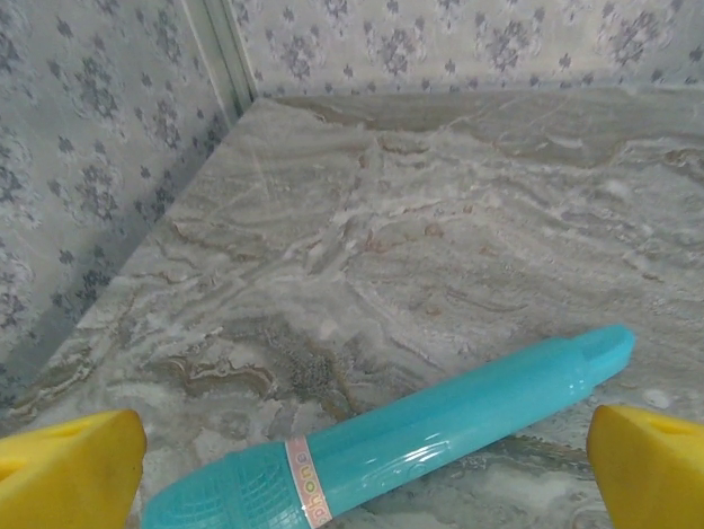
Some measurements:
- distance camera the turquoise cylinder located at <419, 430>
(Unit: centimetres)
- Roughly 18.7 centimetres.
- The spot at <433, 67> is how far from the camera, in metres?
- Roughly 0.484 metres.
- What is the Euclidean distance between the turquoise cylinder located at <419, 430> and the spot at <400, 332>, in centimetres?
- Roughly 8.2 centimetres.
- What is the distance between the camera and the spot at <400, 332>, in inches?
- Roughly 10.4 inches.
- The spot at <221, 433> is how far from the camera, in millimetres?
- Roughly 236 millimetres.
